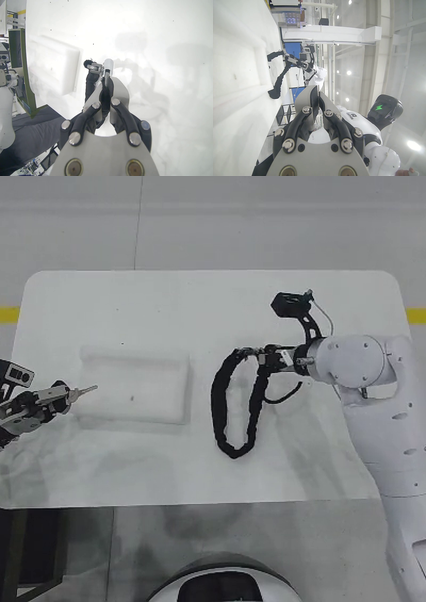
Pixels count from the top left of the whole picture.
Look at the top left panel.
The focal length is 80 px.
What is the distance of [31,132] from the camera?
21.90 inches

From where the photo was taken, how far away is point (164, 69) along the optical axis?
0.162 metres

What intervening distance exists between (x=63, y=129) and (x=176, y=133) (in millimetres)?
240

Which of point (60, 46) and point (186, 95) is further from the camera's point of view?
point (60, 46)

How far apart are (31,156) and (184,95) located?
3.020ft

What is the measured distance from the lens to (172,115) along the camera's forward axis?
0.172 meters

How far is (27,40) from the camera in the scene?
0.397 m

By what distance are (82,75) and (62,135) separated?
0.733 ft

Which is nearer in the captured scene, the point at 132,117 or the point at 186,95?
the point at 132,117

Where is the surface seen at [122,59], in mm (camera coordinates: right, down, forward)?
(41, -60, 197)

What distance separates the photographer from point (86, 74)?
0.859 ft

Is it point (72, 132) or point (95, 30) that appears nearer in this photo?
point (72, 132)

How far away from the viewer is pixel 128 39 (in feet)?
0.589

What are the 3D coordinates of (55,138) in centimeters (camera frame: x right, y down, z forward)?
(-45.2, 48.5, 67.7)

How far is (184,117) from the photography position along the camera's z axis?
161mm

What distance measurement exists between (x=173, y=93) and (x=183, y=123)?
0.242 ft

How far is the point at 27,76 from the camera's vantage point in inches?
21.18
